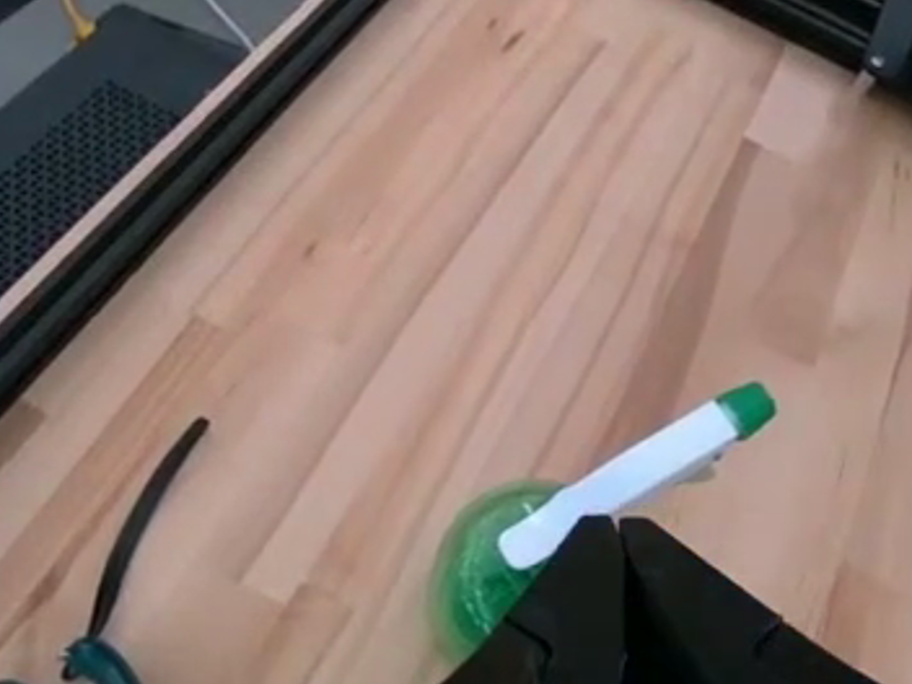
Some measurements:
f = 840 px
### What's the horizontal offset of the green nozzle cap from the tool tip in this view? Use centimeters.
Right: 5.2 cm

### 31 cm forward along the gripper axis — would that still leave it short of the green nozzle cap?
Nope

